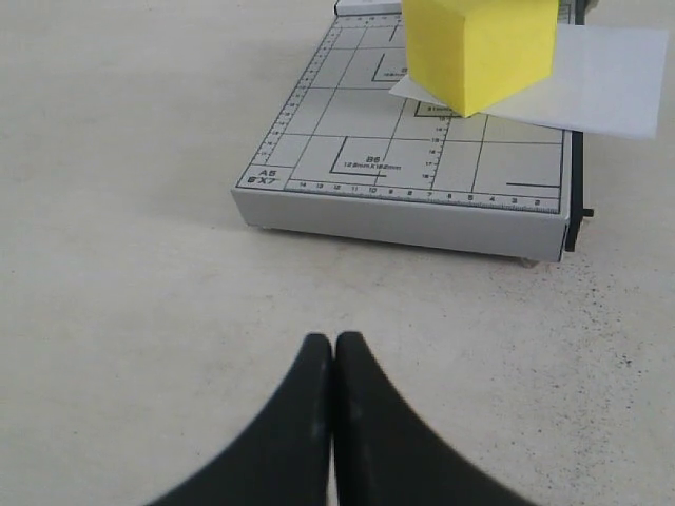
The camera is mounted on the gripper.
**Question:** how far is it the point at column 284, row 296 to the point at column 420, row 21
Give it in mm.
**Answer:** approximately 171 mm

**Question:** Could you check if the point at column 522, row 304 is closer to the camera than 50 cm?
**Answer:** yes

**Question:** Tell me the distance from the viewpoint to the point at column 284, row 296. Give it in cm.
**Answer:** approximately 28.6 cm

